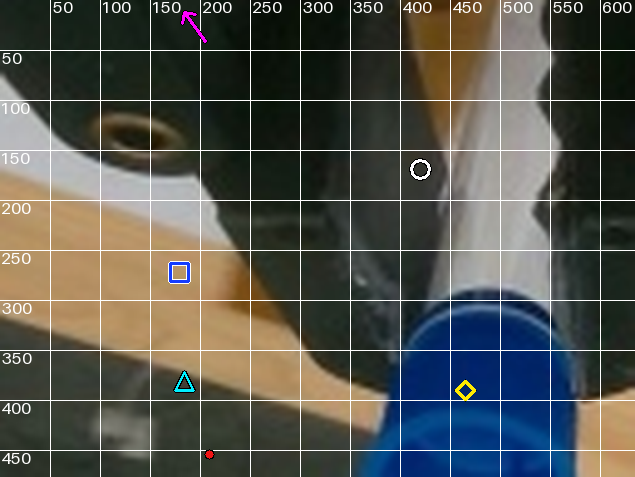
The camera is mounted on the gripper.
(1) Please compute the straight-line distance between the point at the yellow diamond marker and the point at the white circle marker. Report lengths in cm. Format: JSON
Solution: {"answer_cm": 2.5}
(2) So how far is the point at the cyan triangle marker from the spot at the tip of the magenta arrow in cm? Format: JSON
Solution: {"answer_cm": 142.6}
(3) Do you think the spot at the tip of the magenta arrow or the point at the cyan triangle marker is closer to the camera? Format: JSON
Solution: {"answer": "spot at the tip of the magenta arrow"}
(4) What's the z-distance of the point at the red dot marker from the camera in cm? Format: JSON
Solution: {"answer_cm": 157.1}
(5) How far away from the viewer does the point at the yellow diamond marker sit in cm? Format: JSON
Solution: {"answer_cm": 7.3}
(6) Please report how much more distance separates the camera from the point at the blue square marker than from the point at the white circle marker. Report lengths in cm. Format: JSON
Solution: {"answer_cm": 32.4}
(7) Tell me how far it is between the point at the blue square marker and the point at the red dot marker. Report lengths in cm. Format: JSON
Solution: {"answer_cm": 119.5}
